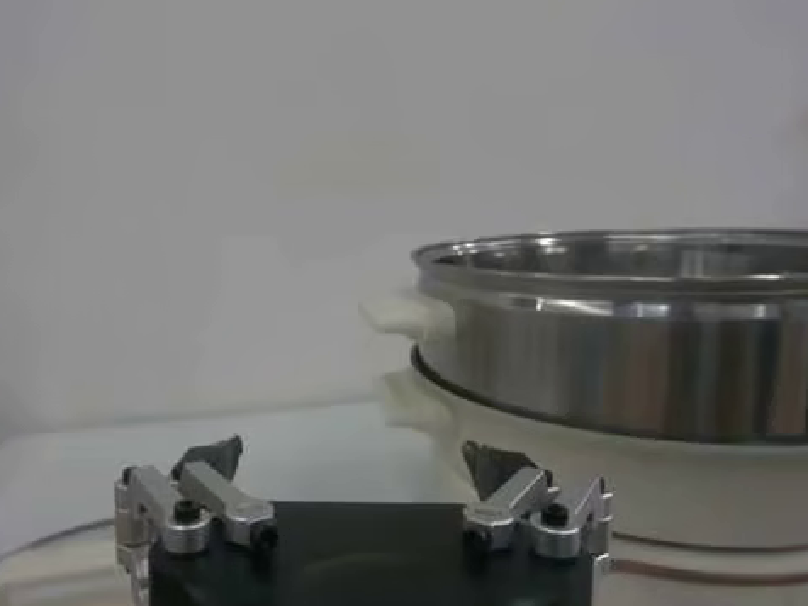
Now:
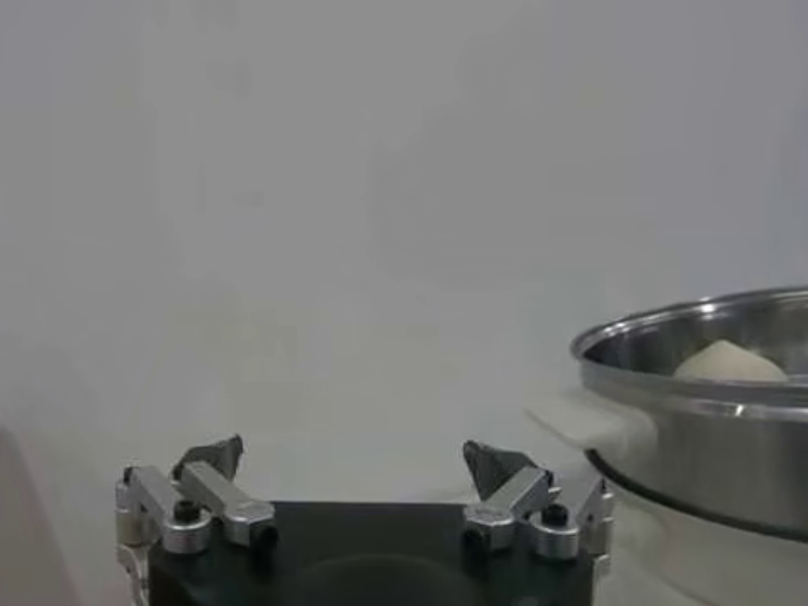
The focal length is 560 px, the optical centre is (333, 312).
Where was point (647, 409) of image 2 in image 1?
[455, 303]
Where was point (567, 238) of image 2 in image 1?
[456, 169]
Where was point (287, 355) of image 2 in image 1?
[164, 248]
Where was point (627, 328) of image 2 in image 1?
[474, 249]
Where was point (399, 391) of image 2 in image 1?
[274, 298]
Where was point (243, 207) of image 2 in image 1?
[131, 86]
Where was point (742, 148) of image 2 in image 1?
[628, 108]
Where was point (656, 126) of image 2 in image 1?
[554, 72]
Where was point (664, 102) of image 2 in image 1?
[566, 49]
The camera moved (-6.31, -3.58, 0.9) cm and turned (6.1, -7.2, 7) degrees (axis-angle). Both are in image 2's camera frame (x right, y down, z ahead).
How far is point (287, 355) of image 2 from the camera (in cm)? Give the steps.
Match in image 1: (164, 248)
Lens distortion: small
With the camera's turn undone = (164, 248) rotated by (-6.1, 7.2, -7) degrees = (236, 325)
Parallax in x = 236 - 287 = -51 px
Pixels from centre = 236 - 333 = -97 px
Depth = (focal length · move right - pixels from centre · move ahead) / parallax = (560 · (-6.31) - (-97) · 0.9) / (-51) = (-3533.6 - (-87.3)) / (-51) = -3446.3 / (-51) = 67.6 cm
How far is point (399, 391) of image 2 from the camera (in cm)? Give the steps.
Match in image 1: (274, 298)
Lens distortion: small
With the camera's turn undone = (274, 298) rotated by (-6.1, 7.2, -7) degrees = (347, 361)
Parallax in x = 347 - 399 = -52 px
Pixels from centre = 347 - 333 = 14 px
Depth = (focal length · move right - pixels from centre · move ahead) / parallax = (560 · (-6.31) - 14 · 0.9) / (-52) = (-3533.6 - 12.6) / (-52) = -3546.2 / (-52) = 68.2 cm
